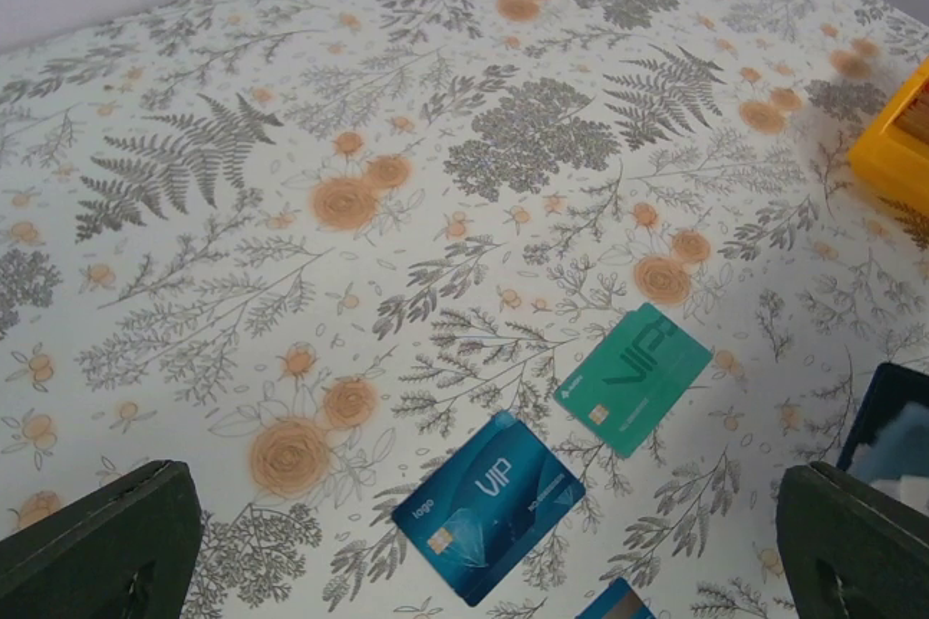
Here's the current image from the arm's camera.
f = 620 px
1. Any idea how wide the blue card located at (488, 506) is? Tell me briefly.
Around 8.5 cm, I'd say.
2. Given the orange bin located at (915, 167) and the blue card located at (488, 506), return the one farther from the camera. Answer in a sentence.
It's the orange bin.
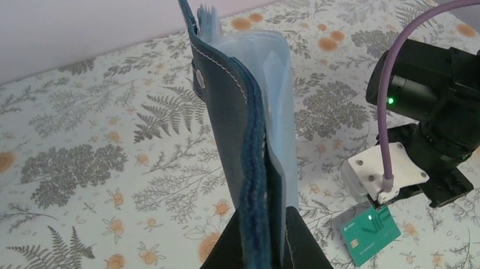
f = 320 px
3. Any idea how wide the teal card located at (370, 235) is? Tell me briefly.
Around 5.3 cm, I'd say.
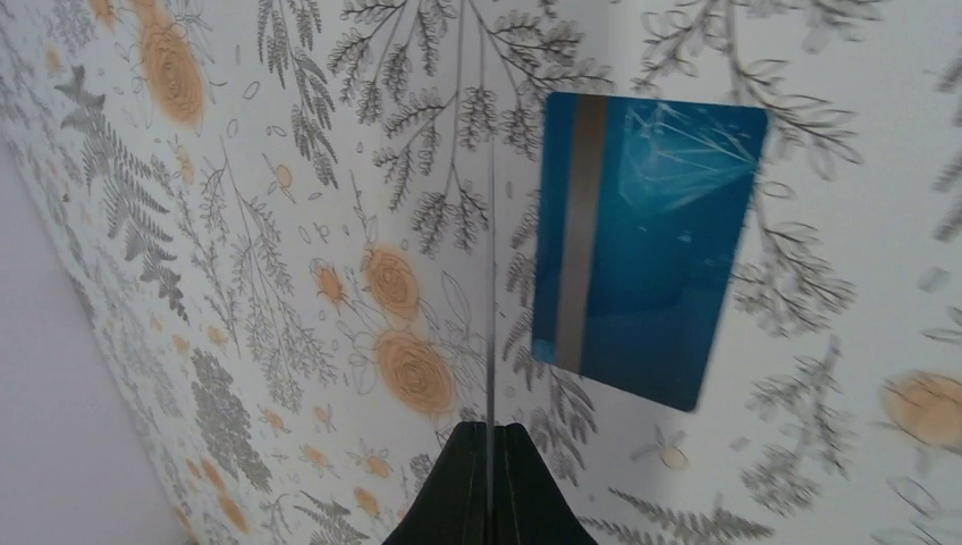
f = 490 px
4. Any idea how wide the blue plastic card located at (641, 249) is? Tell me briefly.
Around 5.3 cm, I'd say.
